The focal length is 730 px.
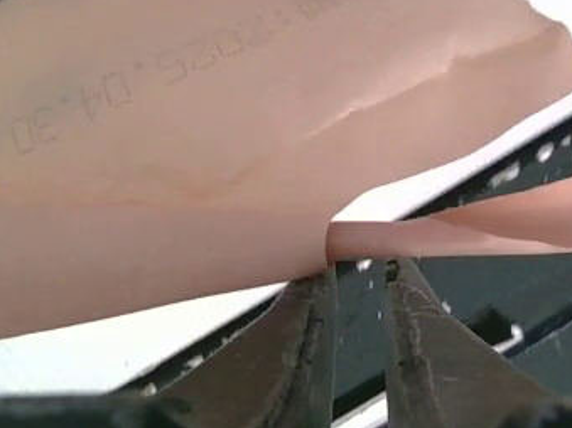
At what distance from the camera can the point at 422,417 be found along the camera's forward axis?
2.69 inches

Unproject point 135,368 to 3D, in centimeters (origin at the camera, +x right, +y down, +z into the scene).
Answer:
(-4.7, 4.9, 23.9)

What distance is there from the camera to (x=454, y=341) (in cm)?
9.6

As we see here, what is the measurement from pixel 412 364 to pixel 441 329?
14 mm

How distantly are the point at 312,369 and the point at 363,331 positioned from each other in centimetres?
15.2

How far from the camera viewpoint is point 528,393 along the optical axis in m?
0.08

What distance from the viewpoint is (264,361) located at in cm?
9.1

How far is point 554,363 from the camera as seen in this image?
24.7cm

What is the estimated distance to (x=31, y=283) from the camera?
0.447 feet

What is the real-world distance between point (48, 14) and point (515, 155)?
0.462ft

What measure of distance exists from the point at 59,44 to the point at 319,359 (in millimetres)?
103

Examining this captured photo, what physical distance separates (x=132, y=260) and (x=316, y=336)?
0.164 ft

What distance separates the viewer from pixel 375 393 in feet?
0.82

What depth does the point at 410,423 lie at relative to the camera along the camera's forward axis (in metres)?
0.07

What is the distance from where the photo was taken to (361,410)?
251 mm

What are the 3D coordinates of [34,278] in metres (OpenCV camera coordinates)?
(-0.045, 0.011, 0.136)

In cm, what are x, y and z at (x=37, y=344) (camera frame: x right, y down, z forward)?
(-7.5, 4.0, 23.2)
